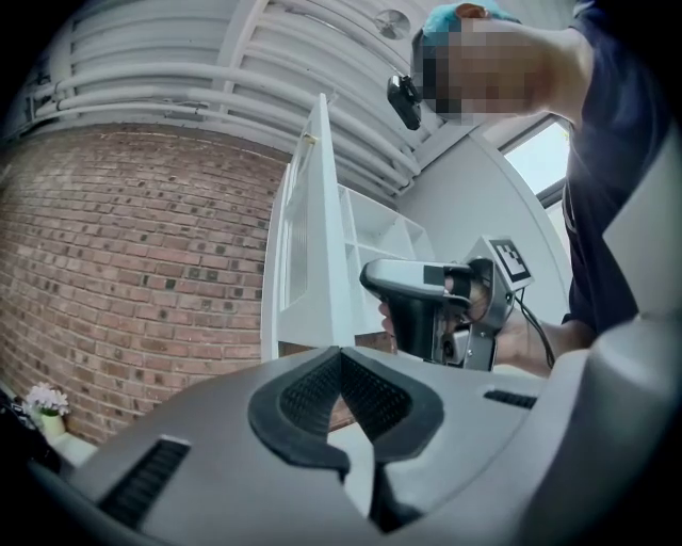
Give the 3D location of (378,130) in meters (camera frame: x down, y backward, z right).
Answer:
(-1.376, -1.249, 0.370)

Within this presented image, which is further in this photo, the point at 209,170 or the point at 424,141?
the point at 424,141

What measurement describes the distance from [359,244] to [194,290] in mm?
674

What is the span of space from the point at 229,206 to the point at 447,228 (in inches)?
63.00

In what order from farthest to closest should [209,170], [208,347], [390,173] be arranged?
[390,173], [209,170], [208,347]

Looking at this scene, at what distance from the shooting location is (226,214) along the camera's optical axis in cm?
64.8

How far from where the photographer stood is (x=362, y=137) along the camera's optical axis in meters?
1.005

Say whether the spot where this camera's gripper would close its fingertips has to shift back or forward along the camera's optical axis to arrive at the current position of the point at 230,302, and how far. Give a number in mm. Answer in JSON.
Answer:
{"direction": "forward", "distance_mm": 450}

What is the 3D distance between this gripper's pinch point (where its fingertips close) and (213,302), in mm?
652

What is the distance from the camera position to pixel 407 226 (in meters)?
1.026

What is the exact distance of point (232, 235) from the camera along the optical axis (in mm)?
642

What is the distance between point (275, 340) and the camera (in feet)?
1.097

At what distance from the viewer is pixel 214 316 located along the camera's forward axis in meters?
0.509

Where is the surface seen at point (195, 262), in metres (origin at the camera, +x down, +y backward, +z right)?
(-0.035, -0.518, -0.586)

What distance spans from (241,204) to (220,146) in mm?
523

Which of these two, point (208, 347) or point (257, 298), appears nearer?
point (208, 347)

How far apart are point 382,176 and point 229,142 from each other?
1296 millimetres

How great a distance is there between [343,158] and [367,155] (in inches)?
7.64

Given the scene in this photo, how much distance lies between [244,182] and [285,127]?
55.6 centimetres

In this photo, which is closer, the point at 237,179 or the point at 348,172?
the point at 237,179

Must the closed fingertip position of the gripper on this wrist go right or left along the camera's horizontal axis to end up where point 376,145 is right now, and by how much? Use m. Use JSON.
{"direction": "right", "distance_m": 0.276}

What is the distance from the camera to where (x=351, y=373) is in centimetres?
9.4

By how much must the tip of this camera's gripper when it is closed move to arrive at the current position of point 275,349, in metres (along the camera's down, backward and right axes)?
(0.124, -0.220, -0.157)

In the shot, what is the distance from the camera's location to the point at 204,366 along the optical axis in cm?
42.6

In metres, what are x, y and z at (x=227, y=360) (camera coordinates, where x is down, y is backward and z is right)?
(0.336, -0.482, -0.424)

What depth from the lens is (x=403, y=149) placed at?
55.96 inches

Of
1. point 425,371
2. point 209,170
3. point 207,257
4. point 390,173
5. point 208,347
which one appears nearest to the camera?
point 425,371
